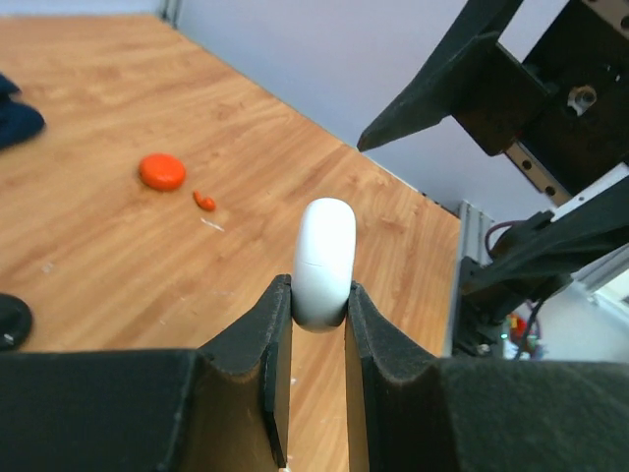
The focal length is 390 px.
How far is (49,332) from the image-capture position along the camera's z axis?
269 mm

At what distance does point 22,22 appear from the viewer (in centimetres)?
51.7

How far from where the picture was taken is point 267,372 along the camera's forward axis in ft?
0.283

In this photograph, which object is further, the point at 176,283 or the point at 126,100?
the point at 126,100

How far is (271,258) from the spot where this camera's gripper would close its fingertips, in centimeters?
27.7

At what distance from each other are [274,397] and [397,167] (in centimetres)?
75.6

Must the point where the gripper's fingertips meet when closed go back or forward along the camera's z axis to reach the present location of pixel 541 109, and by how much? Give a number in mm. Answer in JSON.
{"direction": "forward", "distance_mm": 57}

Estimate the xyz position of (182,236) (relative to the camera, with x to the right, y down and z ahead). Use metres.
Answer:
(-0.139, -0.003, 0.385)

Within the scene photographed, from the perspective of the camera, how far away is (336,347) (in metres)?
0.376

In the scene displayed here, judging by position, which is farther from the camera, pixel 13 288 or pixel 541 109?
pixel 13 288

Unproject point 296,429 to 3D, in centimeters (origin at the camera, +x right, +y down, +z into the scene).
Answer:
(-1.9, 15.0, 30.2)

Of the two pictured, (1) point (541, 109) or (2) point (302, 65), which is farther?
(2) point (302, 65)

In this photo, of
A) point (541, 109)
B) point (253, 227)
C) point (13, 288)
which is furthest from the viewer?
point (253, 227)

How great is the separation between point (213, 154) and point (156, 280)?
224mm

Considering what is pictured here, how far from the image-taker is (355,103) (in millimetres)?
770

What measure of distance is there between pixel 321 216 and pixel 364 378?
0.203ft

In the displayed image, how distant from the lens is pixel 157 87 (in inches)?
22.00

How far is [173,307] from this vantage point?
0.327 metres

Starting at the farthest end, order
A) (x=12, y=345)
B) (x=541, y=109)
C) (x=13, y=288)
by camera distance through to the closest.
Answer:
(x=13, y=288)
(x=12, y=345)
(x=541, y=109)

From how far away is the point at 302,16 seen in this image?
0.723 m

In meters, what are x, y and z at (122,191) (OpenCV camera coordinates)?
(-0.203, -0.049, 0.390)

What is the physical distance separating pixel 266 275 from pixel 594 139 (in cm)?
29.8

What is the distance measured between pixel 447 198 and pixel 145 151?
1.928ft

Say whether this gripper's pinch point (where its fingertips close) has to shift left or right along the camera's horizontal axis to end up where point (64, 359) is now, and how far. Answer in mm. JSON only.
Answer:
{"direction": "left", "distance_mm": 22}

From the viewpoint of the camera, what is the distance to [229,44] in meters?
0.801

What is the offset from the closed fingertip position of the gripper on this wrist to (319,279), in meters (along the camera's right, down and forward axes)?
(0.001, -0.006, -0.030)

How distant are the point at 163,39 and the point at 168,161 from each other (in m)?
0.389
